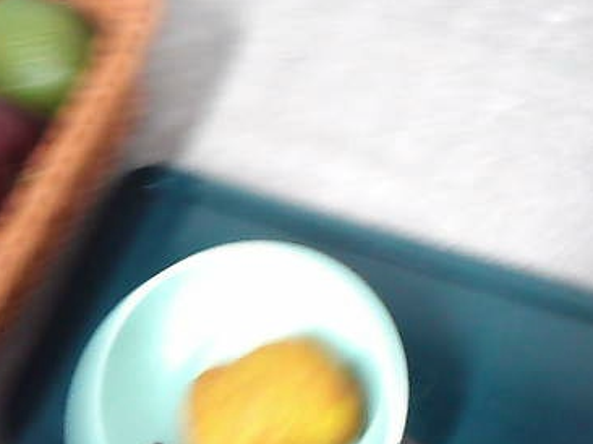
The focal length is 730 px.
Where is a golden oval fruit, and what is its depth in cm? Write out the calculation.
Location: (33, 52)
Opposite edges: (6, 96), (53, 0)
Span in the image = sqrt((53 - 6)^2 + (96 - 0)^2) = 107 px
Real span ≈ 4.9 cm
Distance from the camera = focal length * real span / span in the image = 730 * 4.9 / 107 = 33.4 cm
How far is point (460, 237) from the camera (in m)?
0.329
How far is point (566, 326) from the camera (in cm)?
30.4
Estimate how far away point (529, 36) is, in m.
0.356
